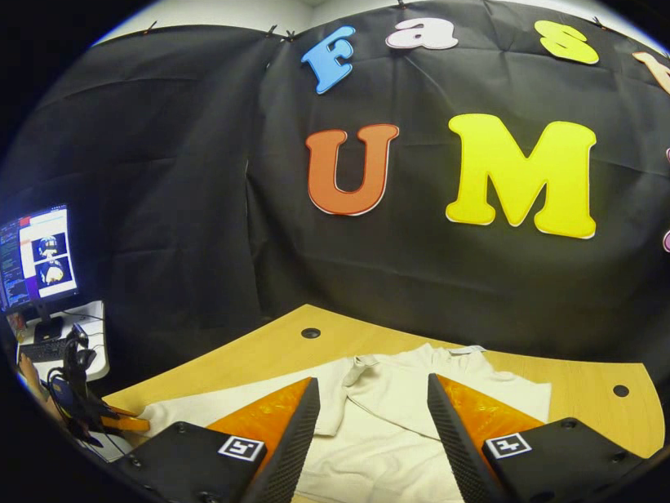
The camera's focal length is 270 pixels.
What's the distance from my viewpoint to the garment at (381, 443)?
The distance between the lens and the garment at (381, 443) is 305 millimetres.
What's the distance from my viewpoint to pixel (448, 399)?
The distance between the lens and pixel (448, 399) is 103 millimetres.
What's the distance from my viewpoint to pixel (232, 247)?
The distance between the lens and pixel (232, 247) is 981 millimetres.
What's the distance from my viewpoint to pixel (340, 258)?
The distance between the lens and pixel (340, 258) is 817 millimetres.
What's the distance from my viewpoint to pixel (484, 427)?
The distance between the lens and pixel (484, 427) is 71 millimetres.
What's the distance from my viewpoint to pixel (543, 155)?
The distance between the lens and pixel (543, 155) is 426 millimetres.
